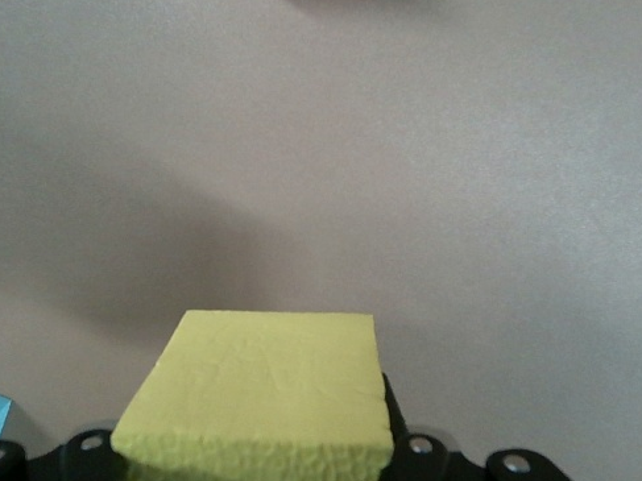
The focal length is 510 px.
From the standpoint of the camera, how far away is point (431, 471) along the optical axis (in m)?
0.108

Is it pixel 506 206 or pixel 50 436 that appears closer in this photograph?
pixel 506 206

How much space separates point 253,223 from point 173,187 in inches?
1.58

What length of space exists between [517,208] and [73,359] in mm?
227

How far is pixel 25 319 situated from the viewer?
247mm

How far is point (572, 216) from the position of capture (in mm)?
239

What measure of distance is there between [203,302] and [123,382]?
0.061m

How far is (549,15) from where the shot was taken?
0.703 ft

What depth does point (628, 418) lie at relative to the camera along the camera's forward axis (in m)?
0.268

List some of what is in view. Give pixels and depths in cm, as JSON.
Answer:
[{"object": "yellow-green block", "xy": [257, 413], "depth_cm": 11.6}]

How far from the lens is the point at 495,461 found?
0.111m

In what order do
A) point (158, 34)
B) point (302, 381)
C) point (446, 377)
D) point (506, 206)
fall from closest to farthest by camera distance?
1. point (302, 381)
2. point (158, 34)
3. point (506, 206)
4. point (446, 377)

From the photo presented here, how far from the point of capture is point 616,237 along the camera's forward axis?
0.242 meters

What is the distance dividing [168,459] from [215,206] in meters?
0.140

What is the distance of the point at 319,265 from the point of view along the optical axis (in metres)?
0.242

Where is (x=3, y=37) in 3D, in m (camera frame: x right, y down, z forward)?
(-0.137, -0.088, 0.211)

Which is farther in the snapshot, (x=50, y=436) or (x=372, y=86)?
(x=50, y=436)

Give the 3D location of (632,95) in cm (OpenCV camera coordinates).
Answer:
(13.6, -6.4, 22.4)
